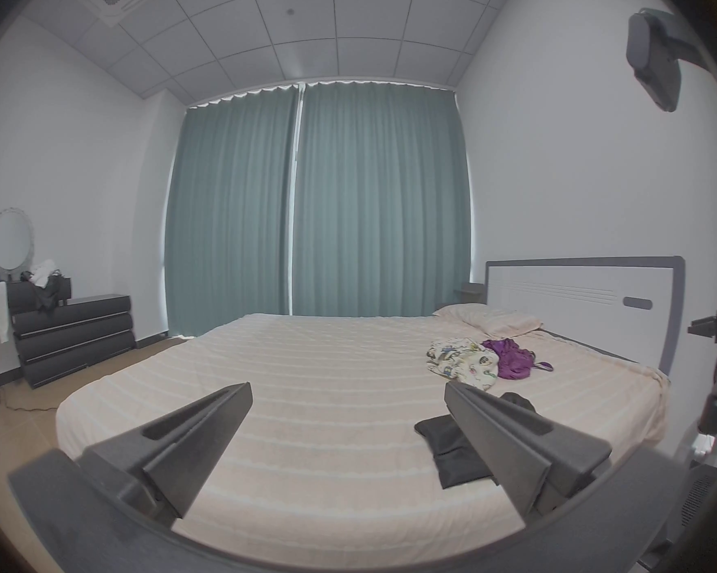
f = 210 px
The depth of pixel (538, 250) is 1.11m.
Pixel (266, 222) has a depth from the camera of 1.87m.
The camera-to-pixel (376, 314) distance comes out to 1.98m.
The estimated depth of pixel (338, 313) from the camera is 1.97m.
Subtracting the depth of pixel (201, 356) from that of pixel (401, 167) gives 1.15m.
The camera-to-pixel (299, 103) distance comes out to 1.76m.
